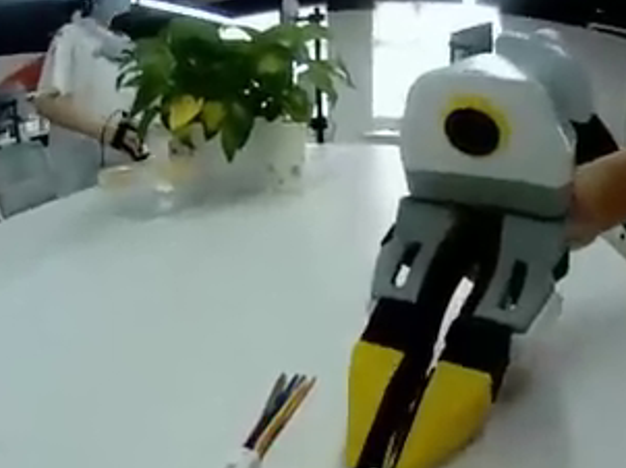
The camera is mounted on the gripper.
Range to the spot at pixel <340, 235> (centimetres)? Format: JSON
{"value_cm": 45.8}
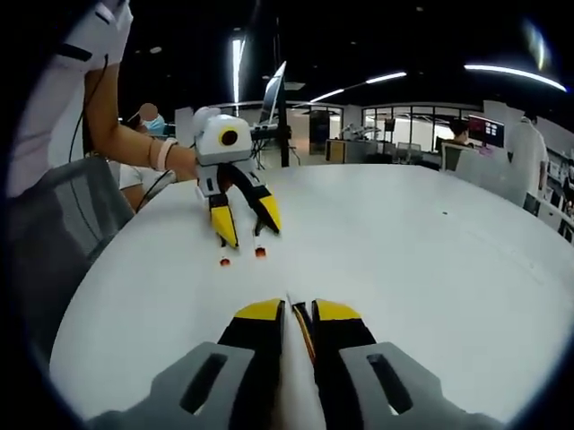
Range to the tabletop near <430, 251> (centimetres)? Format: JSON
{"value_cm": 18.5}
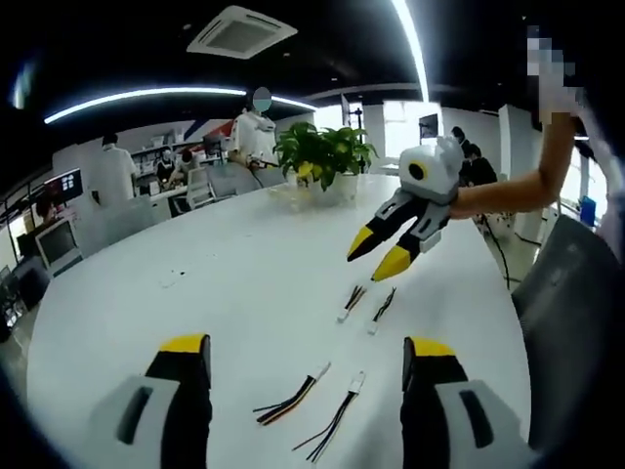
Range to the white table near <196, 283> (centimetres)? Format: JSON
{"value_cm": 32.9}
